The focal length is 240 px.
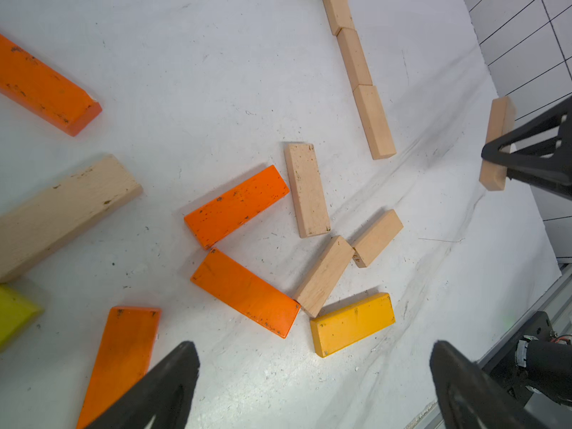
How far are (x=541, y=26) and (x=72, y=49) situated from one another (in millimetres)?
755

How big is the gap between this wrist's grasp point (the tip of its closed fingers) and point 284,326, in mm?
114

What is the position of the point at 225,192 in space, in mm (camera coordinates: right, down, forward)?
(-49, -17, 208)

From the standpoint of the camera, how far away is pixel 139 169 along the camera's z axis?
201mm

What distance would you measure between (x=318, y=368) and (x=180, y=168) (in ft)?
0.678

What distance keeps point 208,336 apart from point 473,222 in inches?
15.50

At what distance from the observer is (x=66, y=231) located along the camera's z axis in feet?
0.545

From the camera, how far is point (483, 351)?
30.5cm

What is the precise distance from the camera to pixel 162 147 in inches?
8.25

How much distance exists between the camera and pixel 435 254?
30.5 cm

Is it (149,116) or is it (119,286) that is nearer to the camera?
(119,286)

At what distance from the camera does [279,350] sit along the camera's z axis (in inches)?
8.31

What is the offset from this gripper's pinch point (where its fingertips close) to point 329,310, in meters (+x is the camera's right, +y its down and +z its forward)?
(0.036, 0.039, 0.140)

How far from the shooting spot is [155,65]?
22.1 centimetres

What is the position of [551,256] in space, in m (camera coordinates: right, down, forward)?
(0.517, 0.076, 0.424)

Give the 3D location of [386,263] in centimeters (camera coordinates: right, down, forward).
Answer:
(11.9, 5.4, 27.2)

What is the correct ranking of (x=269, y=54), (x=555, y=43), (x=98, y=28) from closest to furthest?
1. (x=98, y=28)
2. (x=269, y=54)
3. (x=555, y=43)

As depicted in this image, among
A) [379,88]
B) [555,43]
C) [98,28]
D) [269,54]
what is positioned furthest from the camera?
[555,43]

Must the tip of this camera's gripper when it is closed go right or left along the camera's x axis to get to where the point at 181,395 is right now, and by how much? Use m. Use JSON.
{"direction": "left", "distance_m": 0.045}

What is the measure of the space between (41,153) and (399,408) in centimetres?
37.2

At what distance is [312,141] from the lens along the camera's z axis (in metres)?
0.267

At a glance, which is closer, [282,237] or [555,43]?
[282,237]

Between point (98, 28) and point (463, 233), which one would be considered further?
point (463, 233)

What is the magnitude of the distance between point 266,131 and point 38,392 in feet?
0.782

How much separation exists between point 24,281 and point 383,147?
32.9cm

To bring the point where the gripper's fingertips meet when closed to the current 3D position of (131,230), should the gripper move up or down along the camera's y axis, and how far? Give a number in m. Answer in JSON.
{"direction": "up", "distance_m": 0.040}

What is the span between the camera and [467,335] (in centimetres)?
29.8
